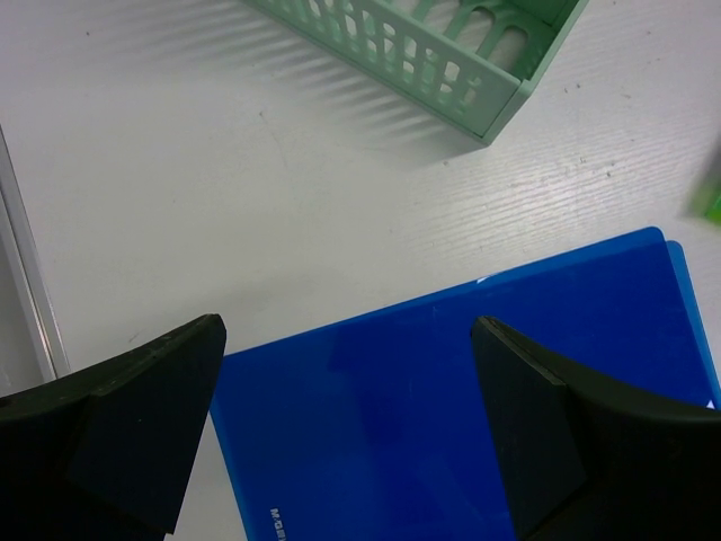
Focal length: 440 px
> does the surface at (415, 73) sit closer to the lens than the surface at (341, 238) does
yes
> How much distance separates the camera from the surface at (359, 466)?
around 28.7 cm
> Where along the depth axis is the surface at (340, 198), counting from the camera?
around 28.5 cm
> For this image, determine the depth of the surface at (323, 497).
around 28.9 cm
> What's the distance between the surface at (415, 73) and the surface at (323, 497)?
around 26.8 cm
